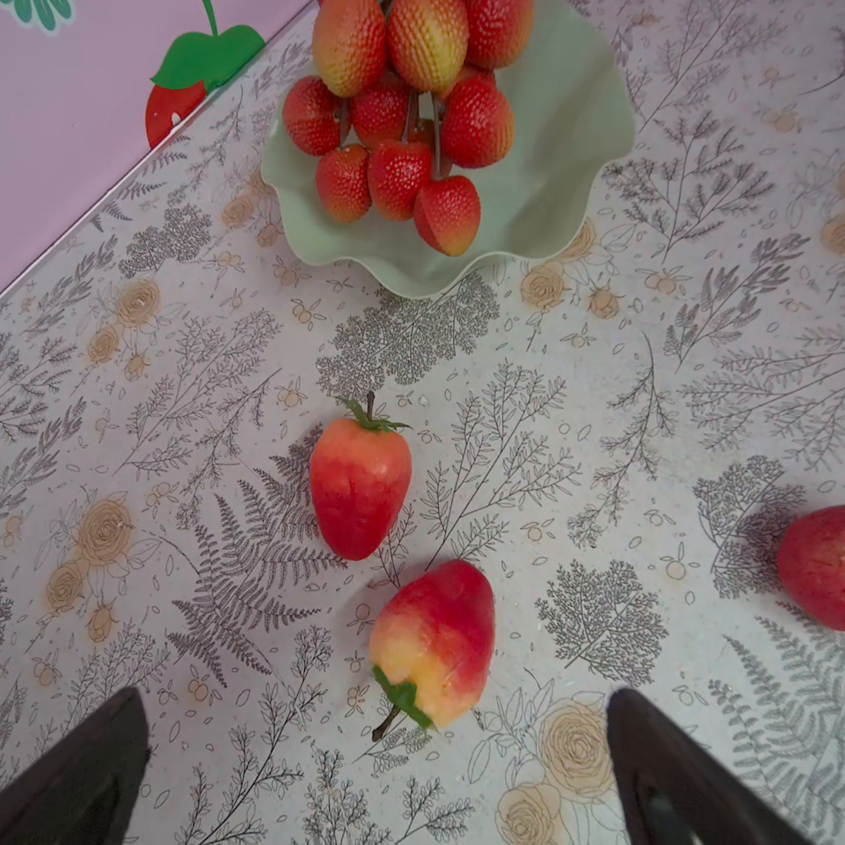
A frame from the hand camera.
**How should the gripper move sideways to get away from the fruit bowl near (x=562, y=86): to the left or to the right?
(a) left (b) right**
a

**Left or right: which way does the big red strawberry near (x=360, y=459) travel to reach the fruit bowl near (x=562, y=86) in this shot?
(a) left (b) right**
b

**To get to the big red strawberry near (x=360, y=459), what vertical direction in the photo does the fruit bowl near (x=562, y=86) need to move in?
(a) up (b) down**
b

